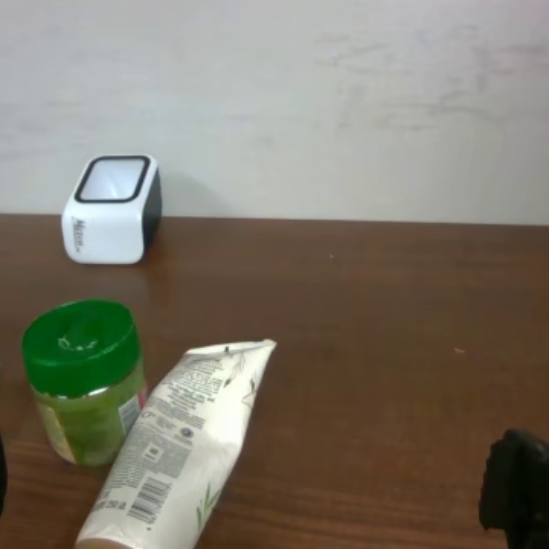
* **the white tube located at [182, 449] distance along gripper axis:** 13.9 cm
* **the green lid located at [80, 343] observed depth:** 28.1 cm
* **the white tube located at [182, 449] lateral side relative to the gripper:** left
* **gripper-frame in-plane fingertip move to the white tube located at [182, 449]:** left: 3.1 cm, down: 13.3 cm
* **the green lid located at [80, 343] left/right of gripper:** left
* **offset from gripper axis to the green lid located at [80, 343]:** left: 9.0 cm, down: 8.2 cm
